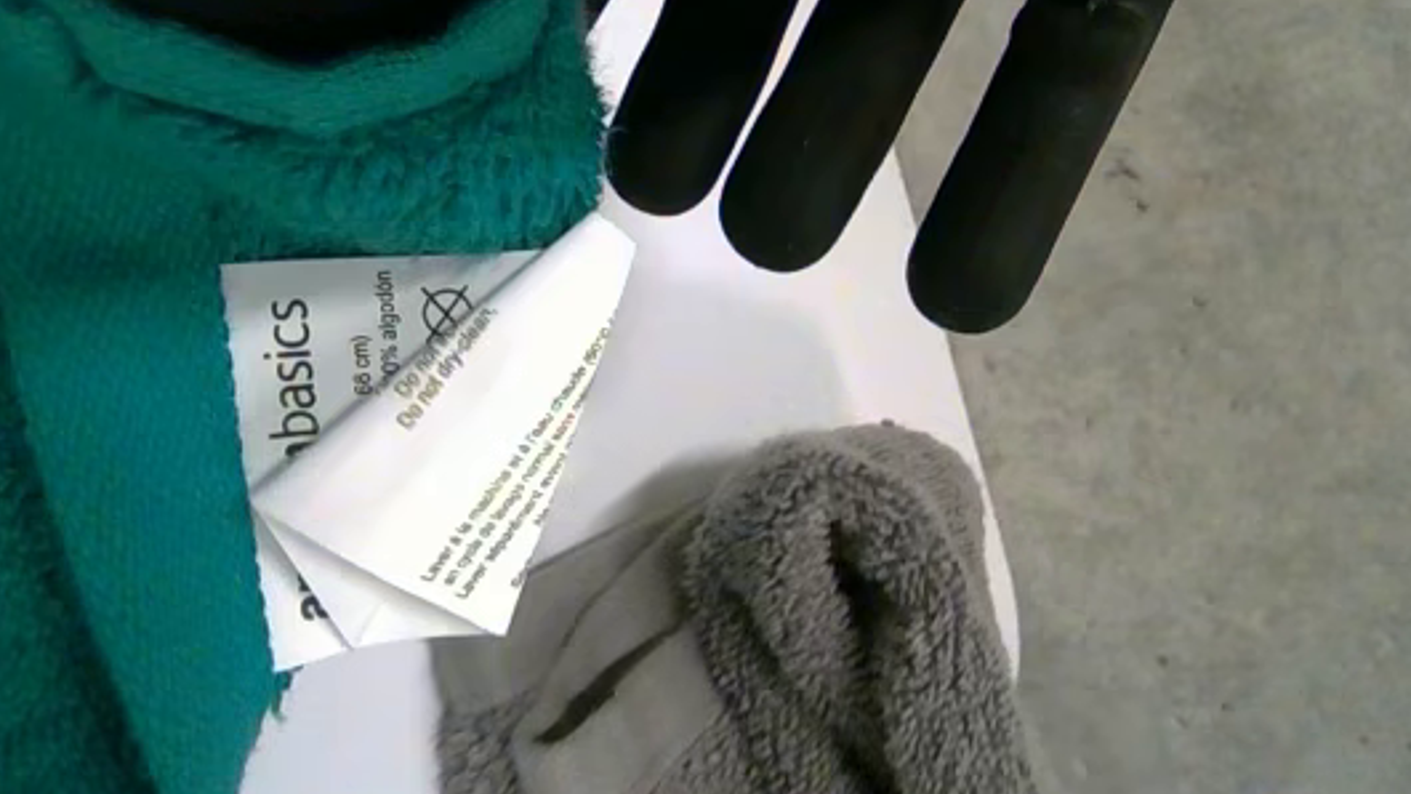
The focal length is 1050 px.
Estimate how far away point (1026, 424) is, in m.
0.559
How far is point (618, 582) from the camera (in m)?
0.224
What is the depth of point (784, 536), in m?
0.192
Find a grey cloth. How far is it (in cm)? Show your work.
Position in the image: (741, 726)
Edge pixels: (440, 756), (1010, 679)
Size in the image = sqrt((1010 - 440)**2 + (756 - 679)**2) = 575 px
Real size ~ 10.3 cm
Depth = focal length * real size / size in the image = 1050 * 10.3 / 575 = 18.8 cm
